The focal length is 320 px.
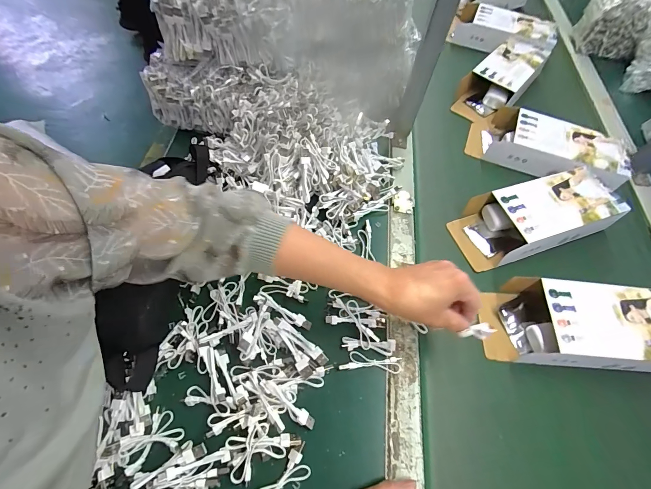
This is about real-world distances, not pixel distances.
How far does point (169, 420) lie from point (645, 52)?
1.14m

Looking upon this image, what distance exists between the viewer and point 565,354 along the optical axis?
1.257 ft

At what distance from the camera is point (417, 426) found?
1.230ft

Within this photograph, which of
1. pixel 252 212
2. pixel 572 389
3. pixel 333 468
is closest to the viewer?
pixel 252 212

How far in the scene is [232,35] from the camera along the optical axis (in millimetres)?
478

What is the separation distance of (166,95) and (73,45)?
5.863 ft

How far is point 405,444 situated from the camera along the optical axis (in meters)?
0.36

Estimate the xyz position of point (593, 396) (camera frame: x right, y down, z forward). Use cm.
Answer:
(35.7, 20.2, 42.0)

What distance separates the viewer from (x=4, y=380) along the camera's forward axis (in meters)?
0.18

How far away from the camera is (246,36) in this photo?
0.48 m

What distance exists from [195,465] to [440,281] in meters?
0.32

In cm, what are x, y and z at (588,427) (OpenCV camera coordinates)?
(34.6, 24.0, 41.6)

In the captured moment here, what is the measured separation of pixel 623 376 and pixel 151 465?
1.935ft

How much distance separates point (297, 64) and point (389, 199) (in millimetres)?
272

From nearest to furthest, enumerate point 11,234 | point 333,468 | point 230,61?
1. point 11,234
2. point 333,468
3. point 230,61

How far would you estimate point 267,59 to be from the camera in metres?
0.51

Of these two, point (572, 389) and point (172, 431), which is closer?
point (172, 431)

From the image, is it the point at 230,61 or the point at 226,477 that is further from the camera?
the point at 230,61

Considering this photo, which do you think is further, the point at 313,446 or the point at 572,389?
the point at 572,389

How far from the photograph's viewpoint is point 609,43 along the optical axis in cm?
73.2

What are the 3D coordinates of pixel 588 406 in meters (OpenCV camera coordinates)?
(0.350, 0.215, 0.420)

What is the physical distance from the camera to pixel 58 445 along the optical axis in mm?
232

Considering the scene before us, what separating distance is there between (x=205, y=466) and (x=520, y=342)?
0.42m
